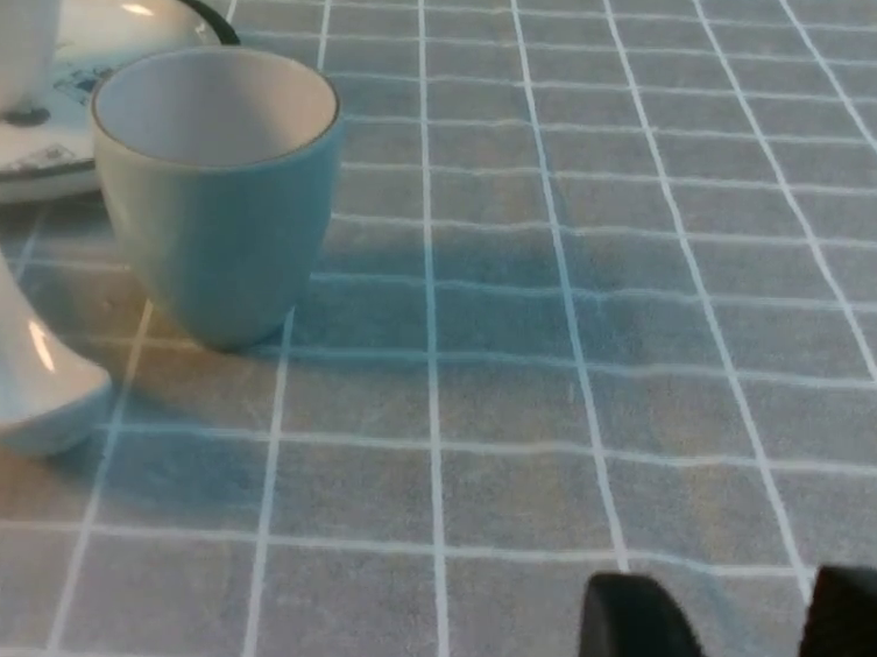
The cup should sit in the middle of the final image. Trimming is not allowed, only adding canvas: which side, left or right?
left

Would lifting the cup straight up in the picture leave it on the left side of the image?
yes

